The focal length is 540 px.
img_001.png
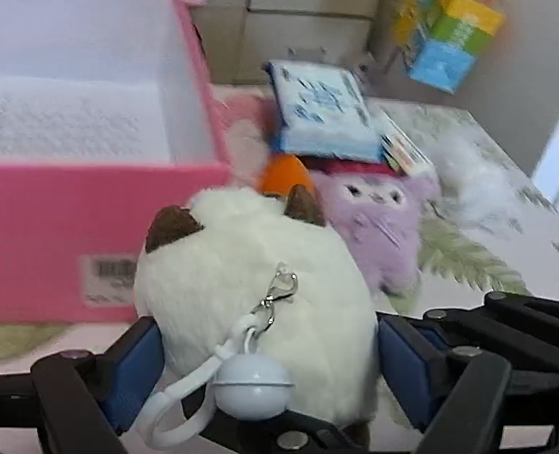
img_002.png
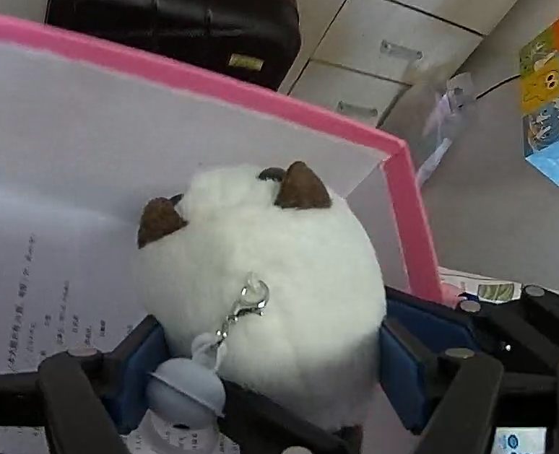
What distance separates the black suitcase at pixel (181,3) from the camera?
0.639m.
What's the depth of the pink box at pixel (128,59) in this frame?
0.190m.
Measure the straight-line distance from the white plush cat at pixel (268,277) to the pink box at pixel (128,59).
0.110m.
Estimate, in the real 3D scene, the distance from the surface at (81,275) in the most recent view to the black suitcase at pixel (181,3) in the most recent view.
0.501m.
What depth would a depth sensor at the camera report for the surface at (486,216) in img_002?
1.019m.
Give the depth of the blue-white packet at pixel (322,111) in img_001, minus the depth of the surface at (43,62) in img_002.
0.233m.
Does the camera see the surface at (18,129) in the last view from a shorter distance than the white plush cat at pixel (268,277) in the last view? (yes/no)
No.
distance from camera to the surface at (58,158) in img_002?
0.230m.
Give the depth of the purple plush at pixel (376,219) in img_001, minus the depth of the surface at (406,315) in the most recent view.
0.197m.
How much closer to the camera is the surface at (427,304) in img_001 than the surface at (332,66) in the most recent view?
0.717m.
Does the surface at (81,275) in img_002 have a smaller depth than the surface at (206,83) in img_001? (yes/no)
Yes.
